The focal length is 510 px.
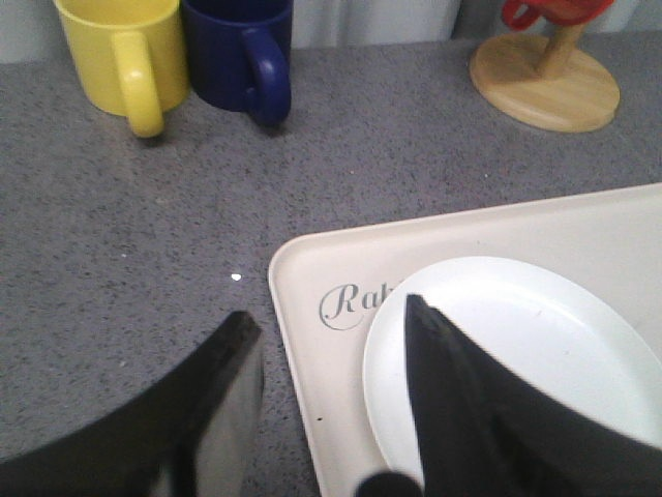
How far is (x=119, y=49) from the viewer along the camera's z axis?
1.182 feet

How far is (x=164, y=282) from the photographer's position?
329 millimetres

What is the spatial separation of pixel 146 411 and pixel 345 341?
24.7cm

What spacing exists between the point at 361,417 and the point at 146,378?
123 millimetres

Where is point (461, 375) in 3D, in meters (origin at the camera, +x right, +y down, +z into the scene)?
(0.022, 0.026, 0.088)

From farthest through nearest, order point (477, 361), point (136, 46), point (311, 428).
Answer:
1. point (136, 46)
2. point (311, 428)
3. point (477, 361)

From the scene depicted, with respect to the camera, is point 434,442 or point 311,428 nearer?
point 434,442

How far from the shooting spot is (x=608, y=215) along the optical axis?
0.409 metres

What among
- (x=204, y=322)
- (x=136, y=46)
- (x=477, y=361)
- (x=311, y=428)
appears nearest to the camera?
(x=477, y=361)

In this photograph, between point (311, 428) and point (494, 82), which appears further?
point (494, 82)

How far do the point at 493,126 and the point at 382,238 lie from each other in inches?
7.35

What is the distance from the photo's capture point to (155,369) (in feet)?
0.957

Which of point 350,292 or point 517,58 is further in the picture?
point 517,58

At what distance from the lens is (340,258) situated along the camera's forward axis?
353mm

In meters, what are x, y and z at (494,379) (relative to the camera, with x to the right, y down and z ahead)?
(0.027, 0.026, 0.085)

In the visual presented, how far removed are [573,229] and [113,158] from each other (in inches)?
14.15

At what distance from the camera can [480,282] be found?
34.1 cm

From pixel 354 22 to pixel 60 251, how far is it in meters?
0.355

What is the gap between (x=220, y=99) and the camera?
43.8 cm

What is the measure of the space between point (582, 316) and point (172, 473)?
321 millimetres

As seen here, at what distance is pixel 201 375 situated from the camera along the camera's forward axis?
8.5 cm

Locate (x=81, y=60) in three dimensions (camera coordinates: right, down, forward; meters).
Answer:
(-0.193, -0.127, 0.393)

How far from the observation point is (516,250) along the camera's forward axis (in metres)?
0.376
